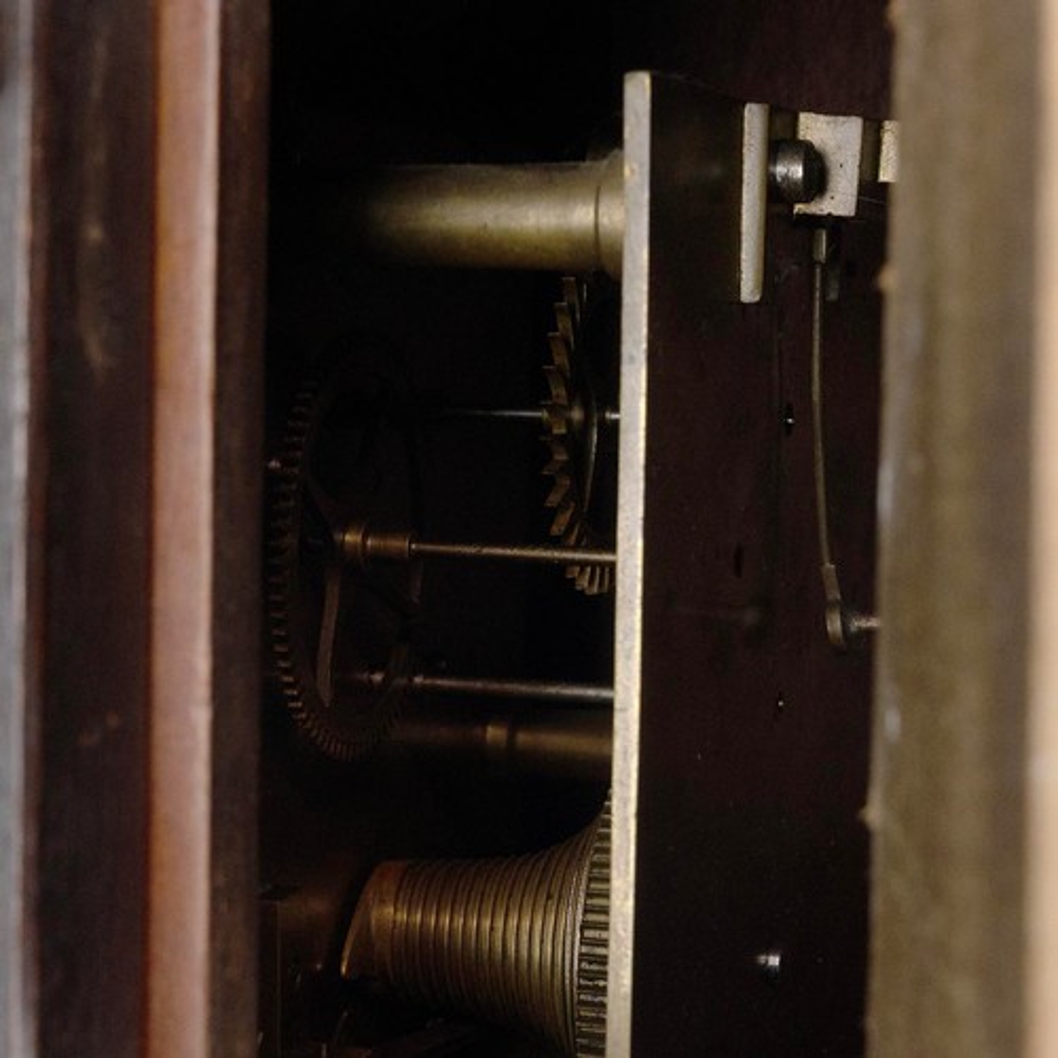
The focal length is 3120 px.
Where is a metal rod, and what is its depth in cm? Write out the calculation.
Position in the image: (489, 214)
Edge pixels: (324, 214), (623, 216)
Size in the image = √((623 − 324)² + (216 − 214)²) = 299 px
True size ≈ 4.2 cm
Distance from the camera = focal length × true size / size in the image = 3120 × 4.2 / 299 = 43.8 cm
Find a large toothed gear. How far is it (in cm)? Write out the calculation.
Position in the image: (314, 570)
Edge pixels: (339, 760), (352, 350)
Size in the image = √((352 − 339)² + (760 − 350)²) = 410 px
True size ≈ 6.4 cm
Distance from the camera = focal length × true size / size in the image = 3120 × 6.4 / 410 = 48.7 cm
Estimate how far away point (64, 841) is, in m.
0.363
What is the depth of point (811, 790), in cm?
46.6
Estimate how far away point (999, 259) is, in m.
0.315
